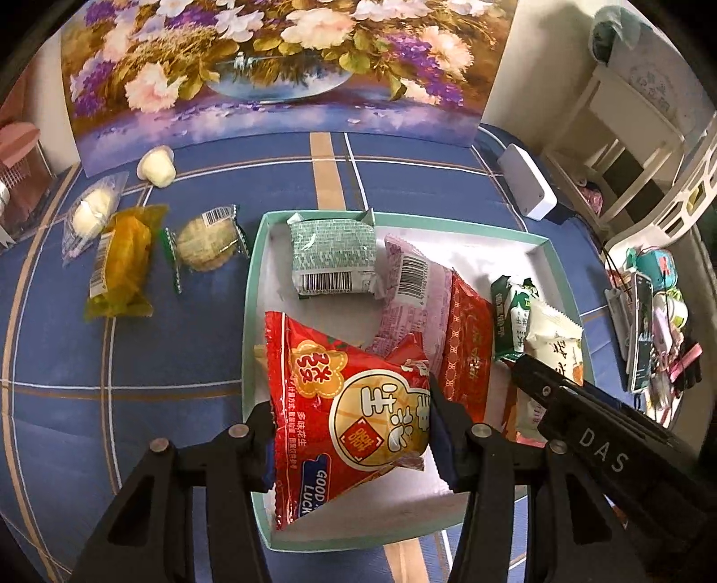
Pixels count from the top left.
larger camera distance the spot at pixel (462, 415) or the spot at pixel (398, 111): The spot at pixel (398, 111).
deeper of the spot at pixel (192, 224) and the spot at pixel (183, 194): The spot at pixel (183, 194).
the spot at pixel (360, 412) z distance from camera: 3.3 inches.
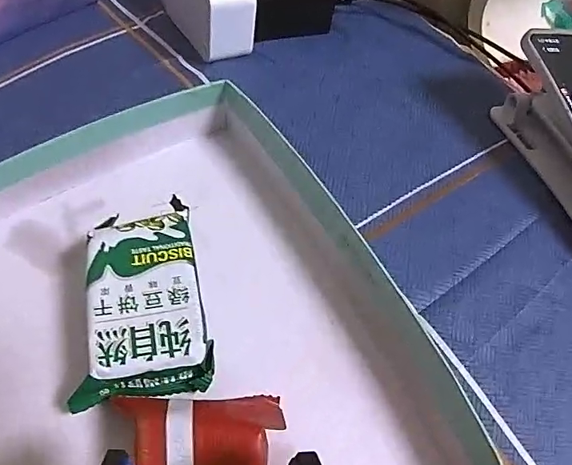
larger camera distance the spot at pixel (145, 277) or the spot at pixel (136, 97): The spot at pixel (136, 97).
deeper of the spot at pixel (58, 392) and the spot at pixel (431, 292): The spot at pixel (431, 292).
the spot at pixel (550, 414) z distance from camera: 7.1 inches.
